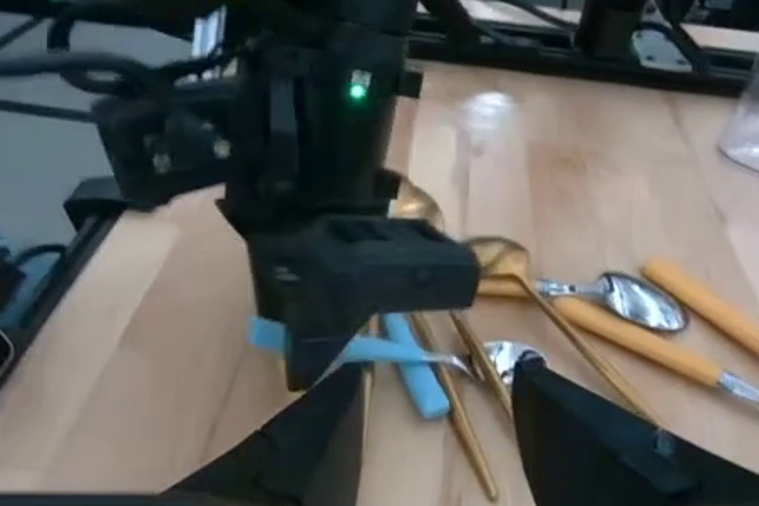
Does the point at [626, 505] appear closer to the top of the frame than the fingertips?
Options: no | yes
no
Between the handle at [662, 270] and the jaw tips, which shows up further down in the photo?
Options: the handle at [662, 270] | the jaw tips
the jaw tips
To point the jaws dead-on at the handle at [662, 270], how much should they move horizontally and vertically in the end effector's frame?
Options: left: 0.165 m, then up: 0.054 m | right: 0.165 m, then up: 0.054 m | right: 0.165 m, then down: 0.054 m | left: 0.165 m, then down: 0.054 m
right: 0.165 m, then down: 0.054 m
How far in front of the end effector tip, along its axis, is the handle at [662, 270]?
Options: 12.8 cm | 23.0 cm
23.0 cm
